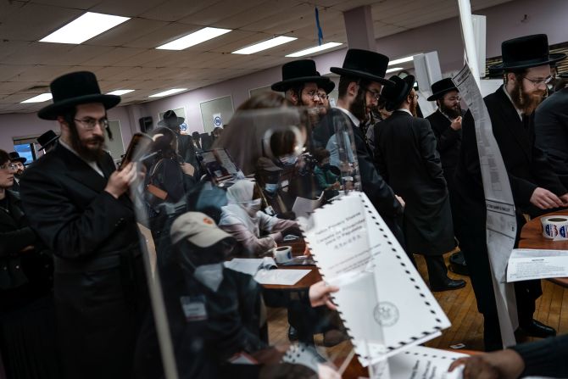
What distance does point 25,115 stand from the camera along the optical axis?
3512mm

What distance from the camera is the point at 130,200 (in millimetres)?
1464

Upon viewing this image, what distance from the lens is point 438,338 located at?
256 centimetres

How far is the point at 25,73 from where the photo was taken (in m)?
4.07

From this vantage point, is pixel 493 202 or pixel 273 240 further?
pixel 493 202

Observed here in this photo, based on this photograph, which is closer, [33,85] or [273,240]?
[273,240]

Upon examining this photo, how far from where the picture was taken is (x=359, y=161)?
1.85 meters

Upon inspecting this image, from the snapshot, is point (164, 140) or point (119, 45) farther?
point (119, 45)

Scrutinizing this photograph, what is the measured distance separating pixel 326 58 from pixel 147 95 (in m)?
7.35

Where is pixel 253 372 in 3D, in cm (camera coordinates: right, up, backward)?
(-5, -31, -68)

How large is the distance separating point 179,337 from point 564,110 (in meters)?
2.89

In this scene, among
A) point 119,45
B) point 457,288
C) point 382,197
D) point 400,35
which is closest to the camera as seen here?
point 382,197

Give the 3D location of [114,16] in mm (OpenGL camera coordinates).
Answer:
(-1829, 1861, -4367)

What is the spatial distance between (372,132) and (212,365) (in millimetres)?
3328

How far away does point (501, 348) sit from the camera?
2.05m

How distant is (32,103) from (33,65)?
2.73 feet

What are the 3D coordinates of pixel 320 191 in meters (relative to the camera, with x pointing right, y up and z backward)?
(0.07, 0.00, -0.76)

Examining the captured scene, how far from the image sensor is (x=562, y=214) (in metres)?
1.94

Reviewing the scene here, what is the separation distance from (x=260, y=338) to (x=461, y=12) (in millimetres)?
1319

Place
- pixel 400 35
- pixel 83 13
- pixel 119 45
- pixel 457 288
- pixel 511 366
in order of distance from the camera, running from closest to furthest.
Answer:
pixel 511 366 < pixel 457 288 < pixel 83 13 < pixel 119 45 < pixel 400 35

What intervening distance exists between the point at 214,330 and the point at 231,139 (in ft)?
1.06

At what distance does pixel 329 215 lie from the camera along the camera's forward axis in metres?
0.72

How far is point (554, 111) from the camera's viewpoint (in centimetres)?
265
